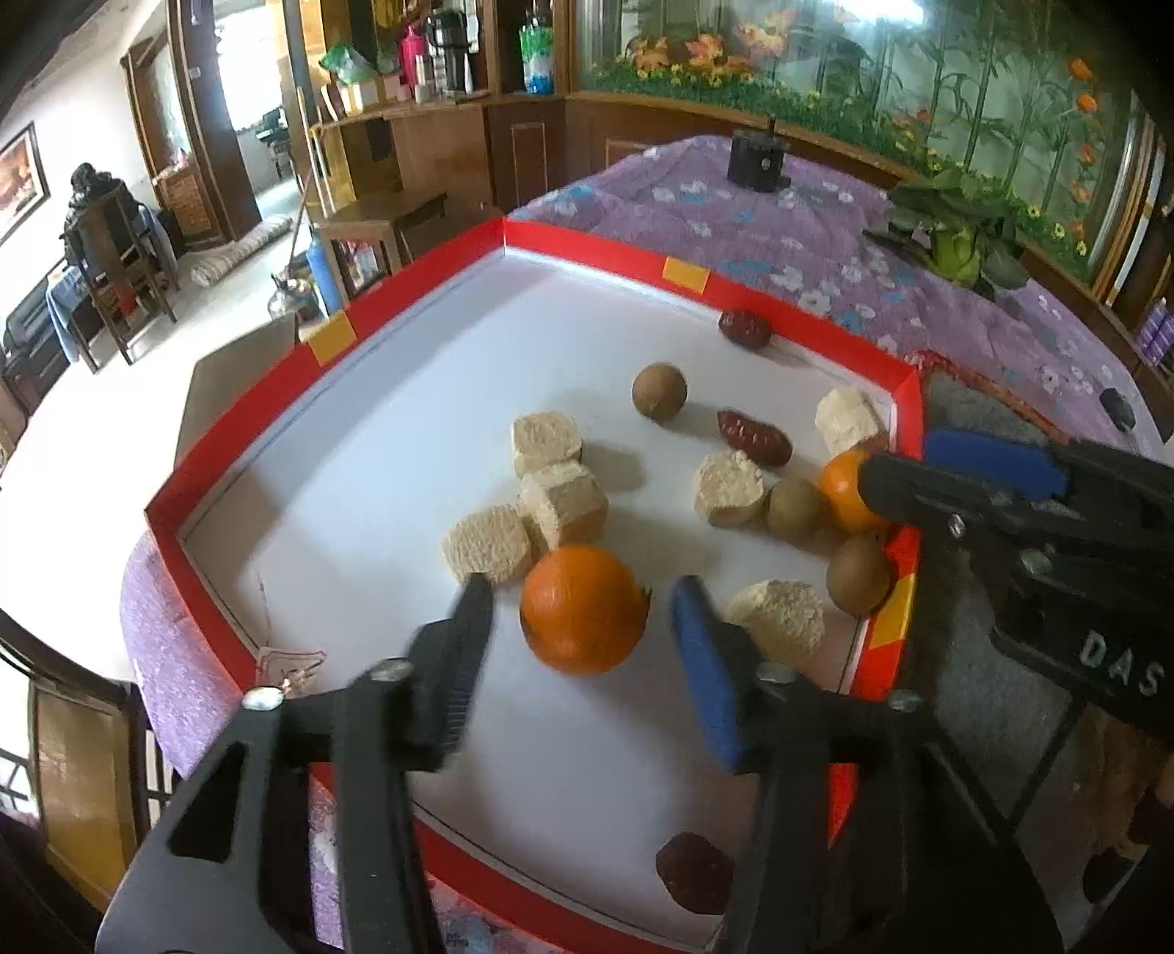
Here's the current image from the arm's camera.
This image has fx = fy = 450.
Input: how far is the date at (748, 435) from the camera along each axis (x right, y down, z forward)? give three numbers in cm.
Output: (6.3, -1.7, 16.4)
